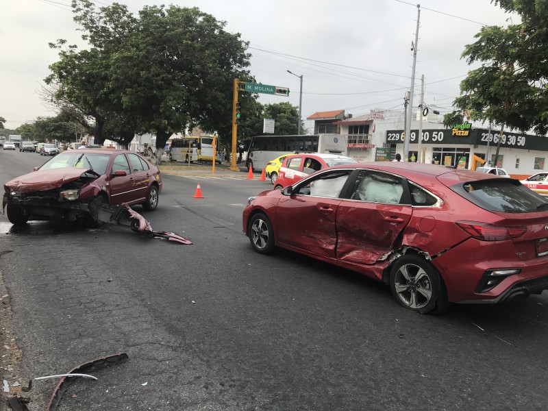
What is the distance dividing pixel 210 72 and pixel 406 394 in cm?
2999

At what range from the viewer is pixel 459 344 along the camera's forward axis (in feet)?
12.0

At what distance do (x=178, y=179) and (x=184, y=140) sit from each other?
2689 cm

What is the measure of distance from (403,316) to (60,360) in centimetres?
315

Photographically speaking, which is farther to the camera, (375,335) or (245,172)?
(245,172)

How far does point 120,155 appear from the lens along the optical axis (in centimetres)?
941

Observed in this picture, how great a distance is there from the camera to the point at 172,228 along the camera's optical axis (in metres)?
8.52

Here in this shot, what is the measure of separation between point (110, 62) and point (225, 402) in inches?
1210

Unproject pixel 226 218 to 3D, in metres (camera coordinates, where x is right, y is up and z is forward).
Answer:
(-1.16, -0.31, 9.98)

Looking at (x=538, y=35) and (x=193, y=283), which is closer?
(x=193, y=283)

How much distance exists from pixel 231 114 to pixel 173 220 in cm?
2571

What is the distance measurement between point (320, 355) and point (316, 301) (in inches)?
48.5

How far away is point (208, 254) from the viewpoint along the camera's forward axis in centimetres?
645

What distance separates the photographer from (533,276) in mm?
3902

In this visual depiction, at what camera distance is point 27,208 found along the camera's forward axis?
744 cm

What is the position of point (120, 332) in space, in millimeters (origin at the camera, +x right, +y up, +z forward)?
(-1367, -1130, 3643)

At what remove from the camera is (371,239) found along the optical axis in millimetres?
4734

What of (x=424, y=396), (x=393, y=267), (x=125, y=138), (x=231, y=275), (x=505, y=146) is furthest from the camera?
(x=125, y=138)

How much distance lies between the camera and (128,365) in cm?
310

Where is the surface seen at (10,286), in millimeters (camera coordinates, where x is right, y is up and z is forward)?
(-3068, -946, 4773)

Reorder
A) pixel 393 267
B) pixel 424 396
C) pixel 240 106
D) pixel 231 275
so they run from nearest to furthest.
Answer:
pixel 424 396
pixel 393 267
pixel 231 275
pixel 240 106

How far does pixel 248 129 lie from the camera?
47312 millimetres
